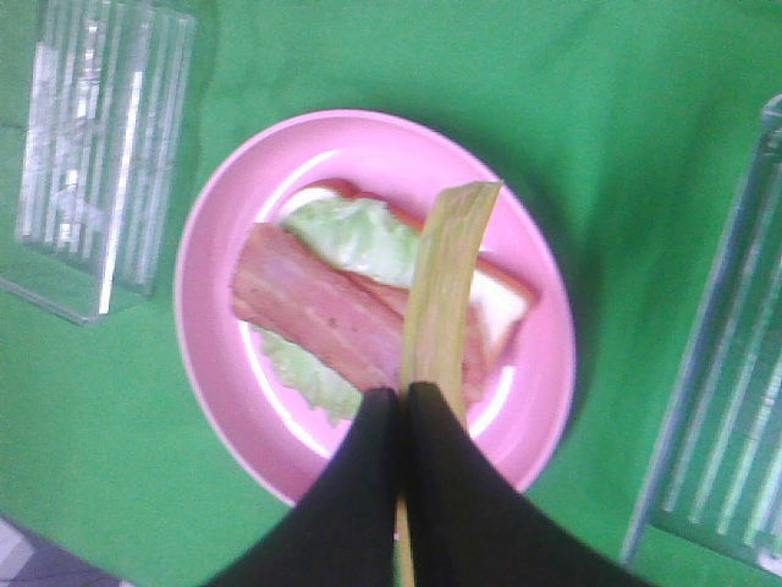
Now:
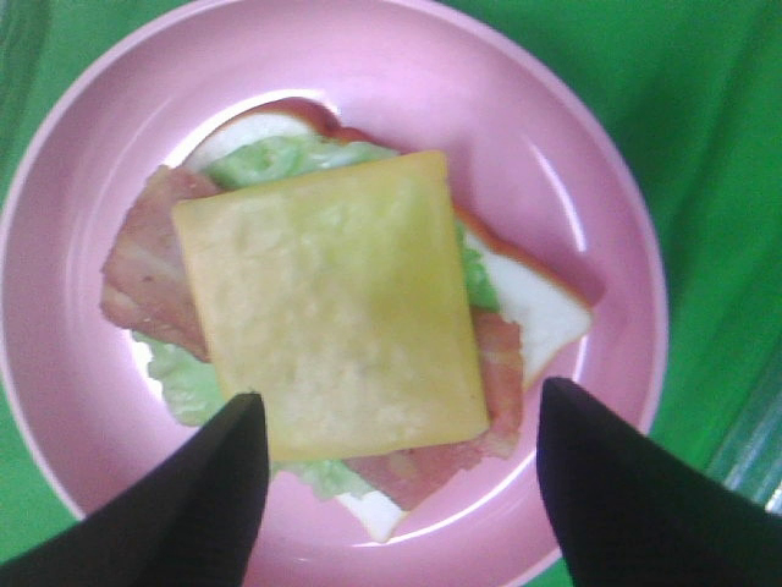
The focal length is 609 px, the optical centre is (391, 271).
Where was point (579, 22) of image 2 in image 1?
[509, 104]
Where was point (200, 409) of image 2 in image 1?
[294, 375]
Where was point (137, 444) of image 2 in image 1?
[258, 403]
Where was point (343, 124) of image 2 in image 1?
[365, 187]
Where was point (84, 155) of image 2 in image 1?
[221, 221]
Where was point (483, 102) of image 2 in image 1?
[443, 164]
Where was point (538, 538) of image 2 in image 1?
[510, 464]
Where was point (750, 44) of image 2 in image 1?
[630, 102]
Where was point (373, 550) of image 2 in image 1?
hidden
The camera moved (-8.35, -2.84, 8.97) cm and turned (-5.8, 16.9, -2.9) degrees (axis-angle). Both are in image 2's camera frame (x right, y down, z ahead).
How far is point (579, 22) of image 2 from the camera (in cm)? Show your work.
Same point in image 1: (509, 104)
Lens distortion: small
With the camera's turn undone = (509, 104) rotated by (5.8, -16.9, 2.9) degrees = (339, 40)
Shift in x = 339 - 579 = -240 px
Pixels from centre = 339 - 391 = -52 px
Depth = (focal length · move right - pixels from centre · move ahead) / shift = (609 · (-8.35) - (-52) · 8.97) / (-240) = (-5085.15 - (-466.44)) / (-240) = -4618.71 / (-240) = 19.2 cm
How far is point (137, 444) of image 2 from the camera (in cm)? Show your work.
Same point in image 1: (258, 403)
Lens distortion: small
With the camera's turn undone = (258, 403) rotated by (5.8, -16.9, 2.9) degrees = (49, 339)
Shift in y = 339 - 444 = -105 px
Pixels from centre = 339 - 271 = 68 px
Depth = (focal length · move down - pixels from centre · move ahead) / shift = (609 · (-2.84) - 68 · 8.97) / (-105) = (-1729.56 - 609.96) / (-105) = -2339.52 / (-105) = 22.3 cm
